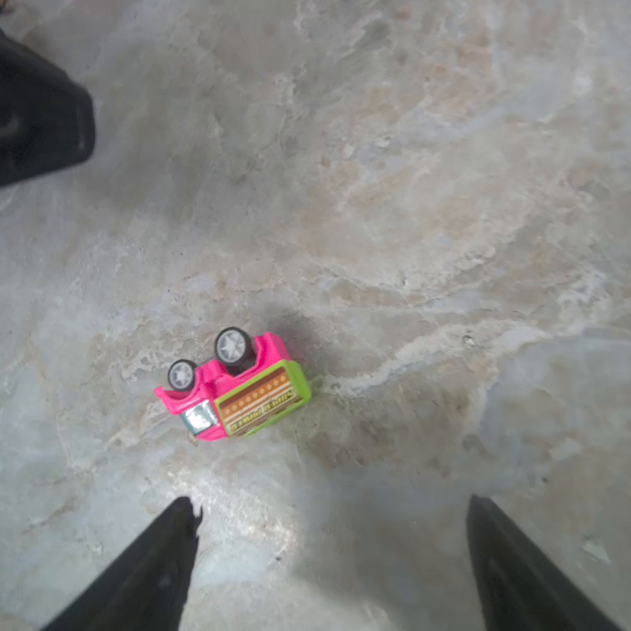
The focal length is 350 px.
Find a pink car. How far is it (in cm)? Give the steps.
Location: (230, 397)
Endpoints: (183, 419), (287, 351)
Span in the image = √((287 − 183)² + (419 − 351)²) = 124 px
Actual span ≈ 4.4 cm
Distance from the camera = focal length × actual span / span in the image = 350 × 4.4 / 124 = 12.4 cm
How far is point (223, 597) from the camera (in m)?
0.138
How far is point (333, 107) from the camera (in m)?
0.173
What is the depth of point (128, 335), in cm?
17.1
